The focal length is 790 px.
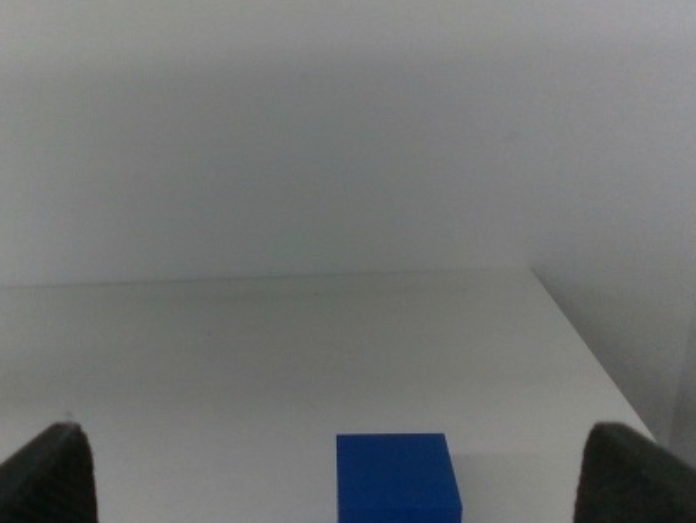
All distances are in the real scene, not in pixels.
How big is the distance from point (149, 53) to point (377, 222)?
0.22 meters

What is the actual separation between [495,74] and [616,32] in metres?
0.09

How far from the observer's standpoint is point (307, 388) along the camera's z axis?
0.50 metres

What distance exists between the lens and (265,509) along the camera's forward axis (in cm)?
39.4

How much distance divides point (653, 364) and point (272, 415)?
1.328ft

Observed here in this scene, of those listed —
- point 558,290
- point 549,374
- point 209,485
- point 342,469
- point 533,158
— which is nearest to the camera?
point 342,469

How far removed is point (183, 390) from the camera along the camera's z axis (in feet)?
1.63

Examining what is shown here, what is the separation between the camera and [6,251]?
63.4 centimetres

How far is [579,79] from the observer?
24.52 inches

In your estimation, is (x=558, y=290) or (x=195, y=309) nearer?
(x=195, y=309)

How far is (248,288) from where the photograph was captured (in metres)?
0.64

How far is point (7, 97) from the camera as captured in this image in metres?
0.59

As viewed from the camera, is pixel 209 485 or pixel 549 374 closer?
pixel 209 485

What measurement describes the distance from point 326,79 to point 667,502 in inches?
21.15

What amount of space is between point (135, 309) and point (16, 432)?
0.17 metres

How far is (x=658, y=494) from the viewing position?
9.7cm

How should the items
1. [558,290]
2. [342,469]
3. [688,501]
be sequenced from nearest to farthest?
[688,501]
[342,469]
[558,290]

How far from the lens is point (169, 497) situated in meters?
0.40

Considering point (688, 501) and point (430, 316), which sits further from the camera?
point (430, 316)

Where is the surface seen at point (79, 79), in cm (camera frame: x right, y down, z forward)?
(-20.2, -13.7, 58.7)

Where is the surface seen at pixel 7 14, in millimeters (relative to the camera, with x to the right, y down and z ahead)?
(-247, -179, 564)

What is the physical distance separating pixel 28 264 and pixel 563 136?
44.4cm

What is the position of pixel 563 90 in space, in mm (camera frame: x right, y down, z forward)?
(163, -130, 625)
